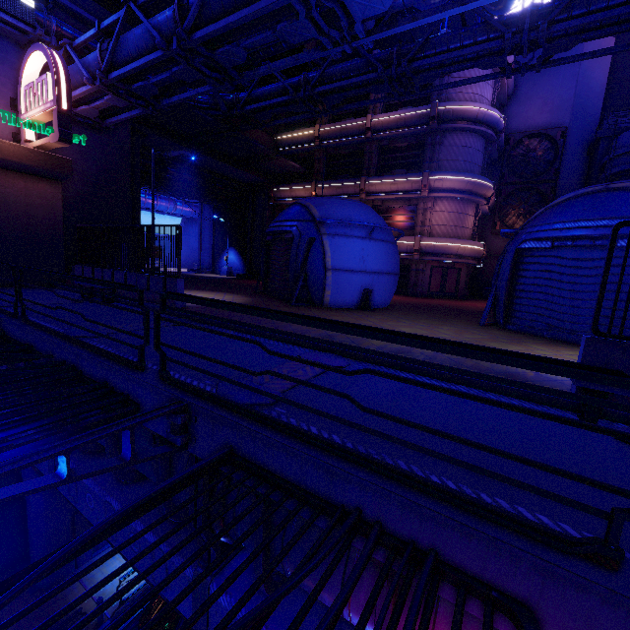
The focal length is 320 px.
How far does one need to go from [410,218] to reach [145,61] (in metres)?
19.8

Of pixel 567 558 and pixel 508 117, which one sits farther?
pixel 508 117

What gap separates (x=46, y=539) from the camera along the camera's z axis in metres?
13.4

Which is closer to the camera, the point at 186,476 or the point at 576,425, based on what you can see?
the point at 576,425

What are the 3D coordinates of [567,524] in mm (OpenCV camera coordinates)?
(2043, 1693, 2549)

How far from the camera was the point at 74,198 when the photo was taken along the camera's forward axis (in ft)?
56.9

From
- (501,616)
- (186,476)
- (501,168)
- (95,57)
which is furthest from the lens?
(501,168)

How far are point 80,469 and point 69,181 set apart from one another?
65.1ft

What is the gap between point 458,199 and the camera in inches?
939

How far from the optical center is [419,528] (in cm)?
246

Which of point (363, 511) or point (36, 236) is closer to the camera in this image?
point (363, 511)

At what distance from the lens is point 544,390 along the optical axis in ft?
6.89

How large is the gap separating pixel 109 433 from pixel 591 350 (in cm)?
676

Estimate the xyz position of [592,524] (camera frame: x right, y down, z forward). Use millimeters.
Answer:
(2261, 1707, 2570)

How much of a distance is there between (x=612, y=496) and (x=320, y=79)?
1938 centimetres

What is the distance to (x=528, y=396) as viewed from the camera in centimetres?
516

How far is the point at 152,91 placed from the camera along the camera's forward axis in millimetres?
13078

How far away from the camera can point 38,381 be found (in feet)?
16.0

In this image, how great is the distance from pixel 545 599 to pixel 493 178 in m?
33.8

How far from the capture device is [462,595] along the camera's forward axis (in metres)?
2.17

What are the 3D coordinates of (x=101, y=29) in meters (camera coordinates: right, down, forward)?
(-8.38, -11.24, 12.38)

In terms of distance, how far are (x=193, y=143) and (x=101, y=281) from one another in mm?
22094

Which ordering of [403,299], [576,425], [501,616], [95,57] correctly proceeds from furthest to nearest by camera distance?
[403,299], [95,57], [501,616], [576,425]
